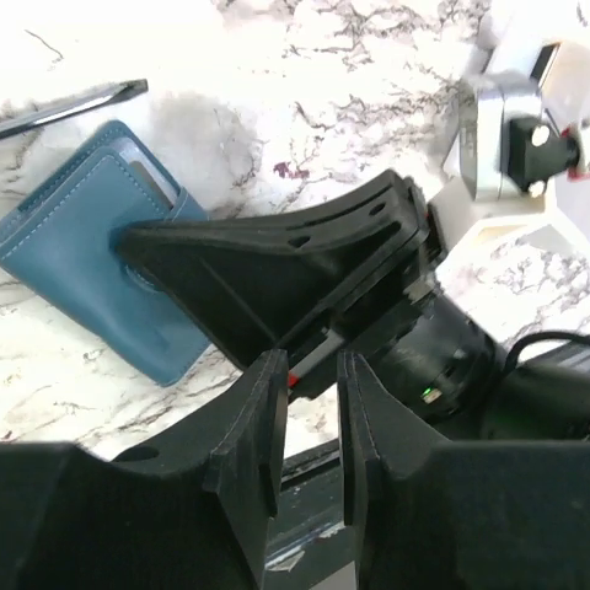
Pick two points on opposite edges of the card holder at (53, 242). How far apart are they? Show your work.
Physical size ~ 10.6 cm
Edges: (46, 181), (208, 343)
Size in pixels = sqrt((208 - 46)**2 + (343 - 181)**2) = 229 px
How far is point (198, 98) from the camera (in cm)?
23.3
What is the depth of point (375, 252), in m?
0.177
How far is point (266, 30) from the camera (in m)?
0.243
